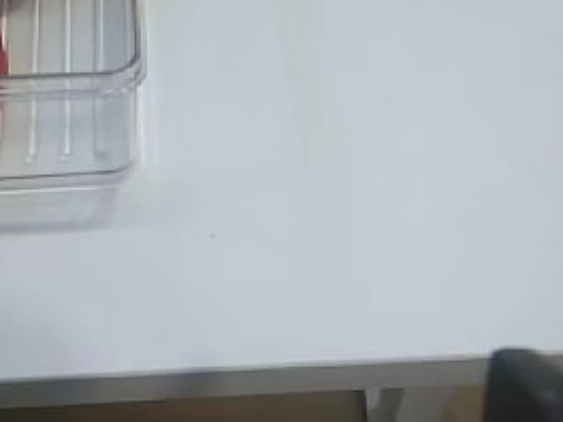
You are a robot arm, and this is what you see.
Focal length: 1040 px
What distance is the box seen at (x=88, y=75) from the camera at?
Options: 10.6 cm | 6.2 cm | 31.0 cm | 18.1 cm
31.0 cm
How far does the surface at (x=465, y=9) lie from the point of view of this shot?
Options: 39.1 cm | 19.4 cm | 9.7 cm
39.1 cm
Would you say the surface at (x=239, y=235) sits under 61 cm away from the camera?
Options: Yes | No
Yes
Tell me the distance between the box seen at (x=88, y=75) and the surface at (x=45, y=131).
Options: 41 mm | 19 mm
41 mm
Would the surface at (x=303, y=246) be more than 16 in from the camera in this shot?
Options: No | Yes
No
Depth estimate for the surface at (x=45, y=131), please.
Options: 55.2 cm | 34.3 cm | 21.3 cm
34.3 cm
